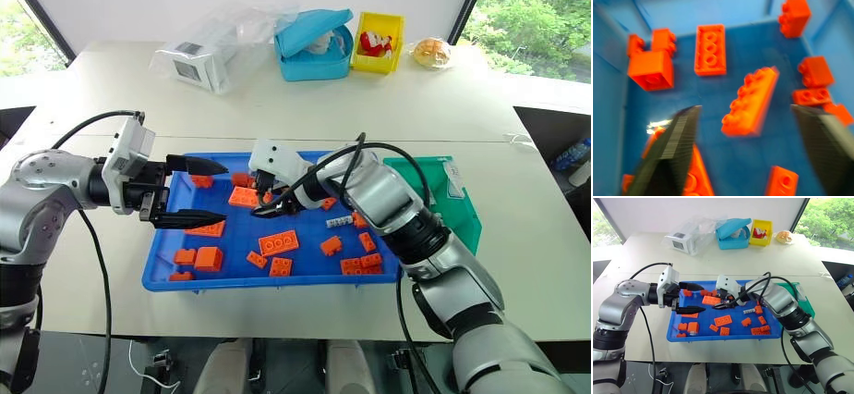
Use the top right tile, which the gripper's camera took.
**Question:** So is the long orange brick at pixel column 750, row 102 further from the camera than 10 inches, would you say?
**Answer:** No.

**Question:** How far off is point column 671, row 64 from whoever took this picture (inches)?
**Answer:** 7.2 inches.

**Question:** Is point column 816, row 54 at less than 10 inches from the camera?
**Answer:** Yes.

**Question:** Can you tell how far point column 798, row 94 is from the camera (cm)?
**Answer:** 15.9 centimeters.

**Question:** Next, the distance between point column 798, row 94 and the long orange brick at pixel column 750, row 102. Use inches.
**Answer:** 2.4 inches.

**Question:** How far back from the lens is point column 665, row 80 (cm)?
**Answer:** 17.1 centimeters.

